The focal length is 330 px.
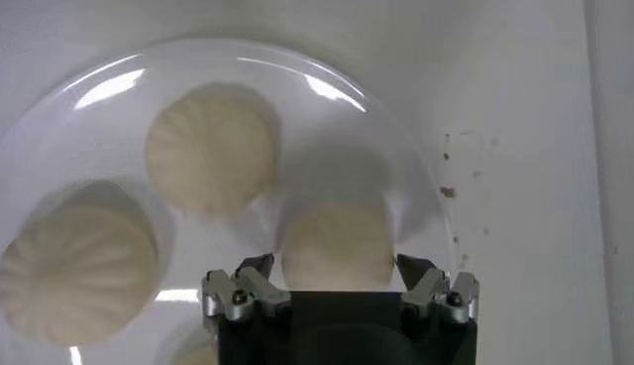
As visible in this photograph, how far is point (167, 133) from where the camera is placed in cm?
22.1

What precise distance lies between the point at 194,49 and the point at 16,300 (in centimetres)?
19.2

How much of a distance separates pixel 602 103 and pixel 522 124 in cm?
8.1

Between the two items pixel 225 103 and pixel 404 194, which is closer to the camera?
pixel 225 103

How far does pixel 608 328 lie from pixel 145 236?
38.6 centimetres

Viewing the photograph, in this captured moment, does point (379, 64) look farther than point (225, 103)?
Yes

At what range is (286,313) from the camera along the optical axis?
15.0cm

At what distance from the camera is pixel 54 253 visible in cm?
20.6

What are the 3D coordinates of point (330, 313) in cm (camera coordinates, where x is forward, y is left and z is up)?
(14.9, -0.4, -6.0)

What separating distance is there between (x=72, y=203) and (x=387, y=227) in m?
0.219

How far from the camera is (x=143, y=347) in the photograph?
0.726ft

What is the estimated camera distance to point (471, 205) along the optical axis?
0.265m

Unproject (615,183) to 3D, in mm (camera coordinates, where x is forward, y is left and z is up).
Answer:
(278, -255, 0)

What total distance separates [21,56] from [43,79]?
0.066 ft

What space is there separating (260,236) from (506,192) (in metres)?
0.206

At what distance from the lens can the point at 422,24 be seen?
26.5 centimetres

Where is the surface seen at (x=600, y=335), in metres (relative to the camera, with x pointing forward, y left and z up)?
(0.279, -0.242, -0.131)

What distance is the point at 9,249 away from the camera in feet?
0.657

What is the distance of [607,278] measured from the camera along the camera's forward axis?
28.1 cm

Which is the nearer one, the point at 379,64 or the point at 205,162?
the point at 205,162

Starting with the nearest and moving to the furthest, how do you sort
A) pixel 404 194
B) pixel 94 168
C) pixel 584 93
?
pixel 94 168 < pixel 404 194 < pixel 584 93

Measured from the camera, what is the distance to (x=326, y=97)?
0.764ft

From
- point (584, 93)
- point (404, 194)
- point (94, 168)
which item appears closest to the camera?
point (94, 168)
